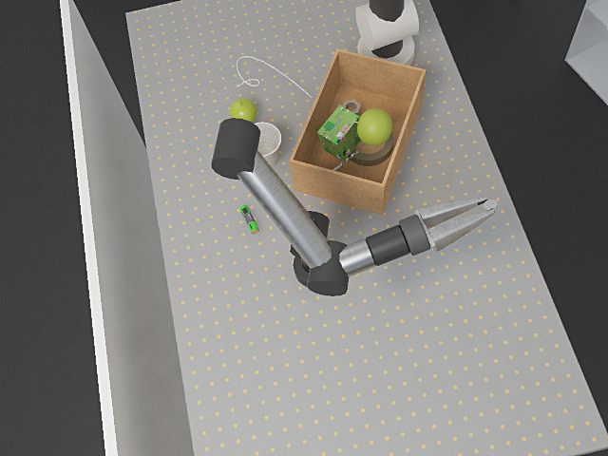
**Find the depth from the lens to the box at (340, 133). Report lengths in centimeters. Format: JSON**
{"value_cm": 152}

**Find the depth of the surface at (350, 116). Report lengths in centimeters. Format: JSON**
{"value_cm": 153}

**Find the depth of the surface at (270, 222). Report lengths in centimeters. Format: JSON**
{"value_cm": 157}

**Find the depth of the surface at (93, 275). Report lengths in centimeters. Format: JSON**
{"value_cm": 142}

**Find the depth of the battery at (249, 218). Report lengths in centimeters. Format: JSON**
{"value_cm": 155}

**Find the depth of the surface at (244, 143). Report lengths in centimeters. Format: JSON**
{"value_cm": 110}

